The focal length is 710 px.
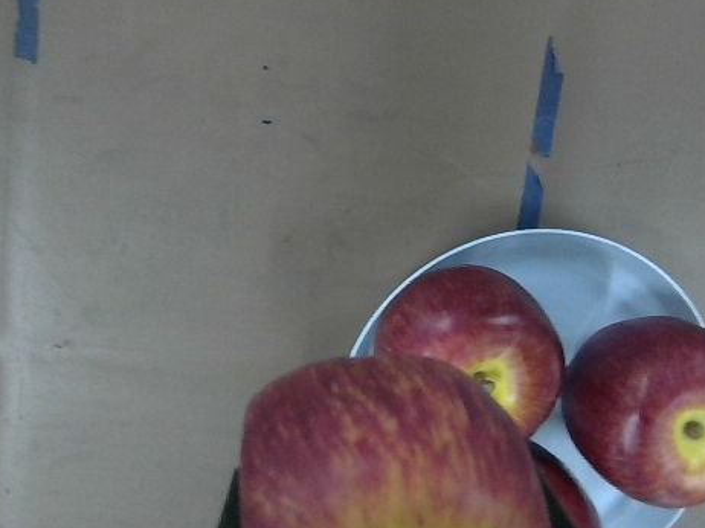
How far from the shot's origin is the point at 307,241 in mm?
313

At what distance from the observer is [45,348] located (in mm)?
320

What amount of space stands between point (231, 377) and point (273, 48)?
0.487ft

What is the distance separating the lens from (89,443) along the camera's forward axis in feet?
1.084

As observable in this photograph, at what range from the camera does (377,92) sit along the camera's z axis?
303 mm

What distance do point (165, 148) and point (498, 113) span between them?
0.144 metres

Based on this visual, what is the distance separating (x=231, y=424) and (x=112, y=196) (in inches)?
4.65

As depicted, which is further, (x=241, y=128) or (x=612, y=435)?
(x=241, y=128)

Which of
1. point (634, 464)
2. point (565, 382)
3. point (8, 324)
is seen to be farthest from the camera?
point (8, 324)

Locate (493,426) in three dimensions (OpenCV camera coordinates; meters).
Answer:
(0.026, 0.030, 0.134)

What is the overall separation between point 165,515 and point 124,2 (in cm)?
23.5

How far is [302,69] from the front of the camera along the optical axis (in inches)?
11.78

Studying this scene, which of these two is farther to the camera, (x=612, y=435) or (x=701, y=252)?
(x=701, y=252)

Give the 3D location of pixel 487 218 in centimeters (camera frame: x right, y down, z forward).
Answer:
(6.0, -2.0, 31.6)

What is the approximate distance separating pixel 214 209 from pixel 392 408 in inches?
7.83

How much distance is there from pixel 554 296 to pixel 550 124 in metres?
0.076

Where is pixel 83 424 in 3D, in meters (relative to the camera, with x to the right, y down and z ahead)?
(-0.126, 0.075, 0.329)

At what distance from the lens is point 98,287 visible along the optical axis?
1.032 ft

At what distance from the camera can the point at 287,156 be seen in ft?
1.004

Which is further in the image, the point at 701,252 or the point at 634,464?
the point at 701,252

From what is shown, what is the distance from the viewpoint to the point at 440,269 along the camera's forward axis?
0.288 meters

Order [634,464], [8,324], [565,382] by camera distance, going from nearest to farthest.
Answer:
[634,464] < [565,382] < [8,324]

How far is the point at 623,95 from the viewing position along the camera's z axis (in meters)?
0.309
